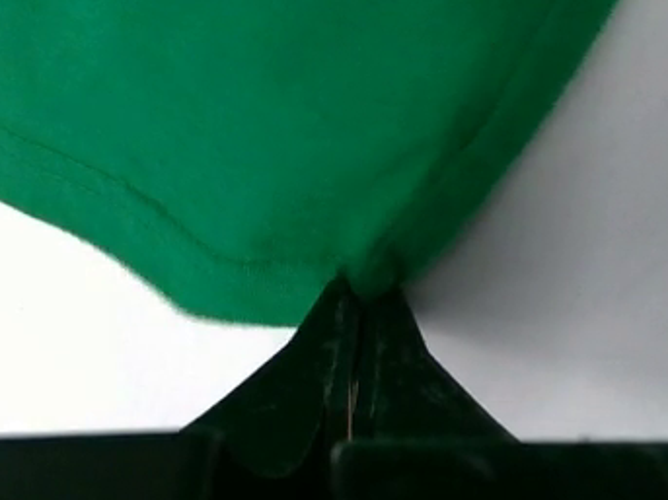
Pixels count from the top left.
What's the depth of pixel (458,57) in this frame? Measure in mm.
Around 111 mm.

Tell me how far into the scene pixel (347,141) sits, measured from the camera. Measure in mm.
Its depth is about 127 mm.

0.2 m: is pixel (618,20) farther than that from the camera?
no

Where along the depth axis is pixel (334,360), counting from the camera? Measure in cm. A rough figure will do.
Roughly 10 cm.

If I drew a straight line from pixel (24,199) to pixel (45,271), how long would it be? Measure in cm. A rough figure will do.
3 cm

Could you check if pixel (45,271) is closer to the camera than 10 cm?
no

